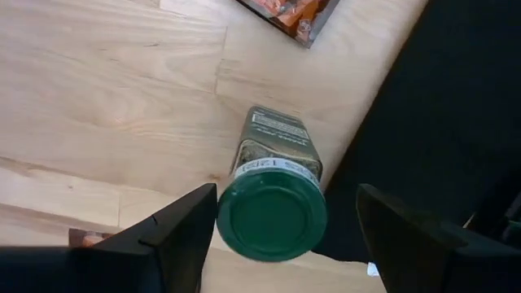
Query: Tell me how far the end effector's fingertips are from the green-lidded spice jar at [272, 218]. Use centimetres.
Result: 1.3 centimetres
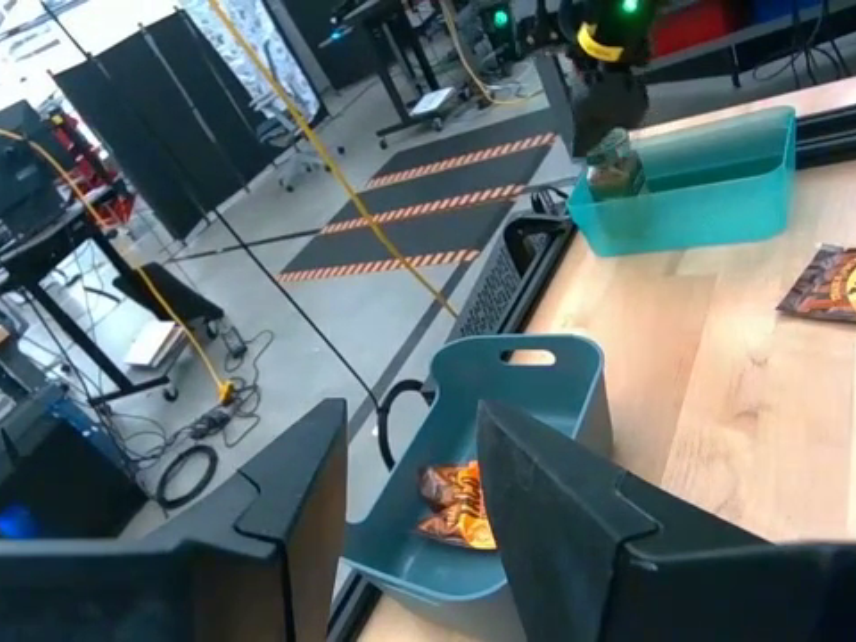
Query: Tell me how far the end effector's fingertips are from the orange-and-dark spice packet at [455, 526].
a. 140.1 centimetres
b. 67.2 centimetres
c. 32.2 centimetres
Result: c. 32.2 centimetres
